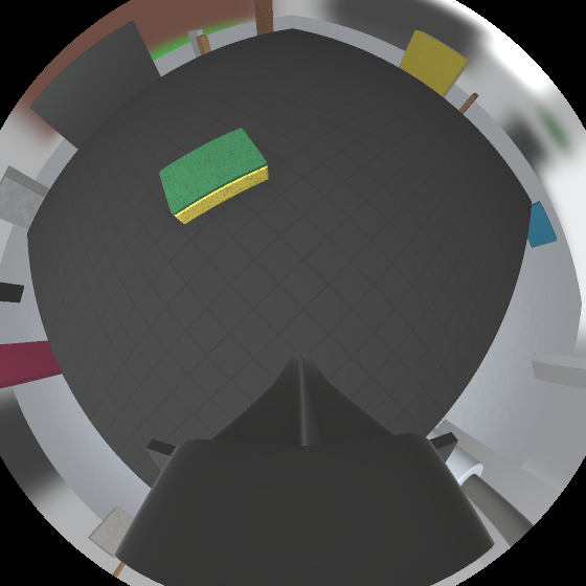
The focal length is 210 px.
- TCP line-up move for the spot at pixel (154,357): 6.7 inches left, 1.6 inches down
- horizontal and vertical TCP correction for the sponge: 3.6 inches left, 6.3 inches up
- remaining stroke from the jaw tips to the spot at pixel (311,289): 3.2 inches
